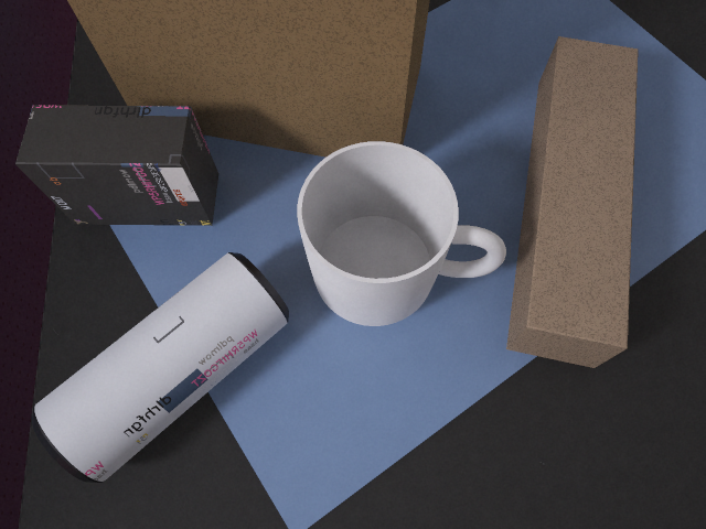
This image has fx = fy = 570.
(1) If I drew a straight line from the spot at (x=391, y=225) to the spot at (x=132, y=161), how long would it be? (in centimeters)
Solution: 16.0
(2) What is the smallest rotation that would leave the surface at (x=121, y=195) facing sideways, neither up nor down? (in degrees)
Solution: 0
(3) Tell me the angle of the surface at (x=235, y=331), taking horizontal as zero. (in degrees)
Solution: 45
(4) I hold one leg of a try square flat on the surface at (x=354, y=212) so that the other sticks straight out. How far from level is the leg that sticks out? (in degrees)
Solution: 3
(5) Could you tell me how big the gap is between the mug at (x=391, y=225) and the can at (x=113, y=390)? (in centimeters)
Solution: 2.2
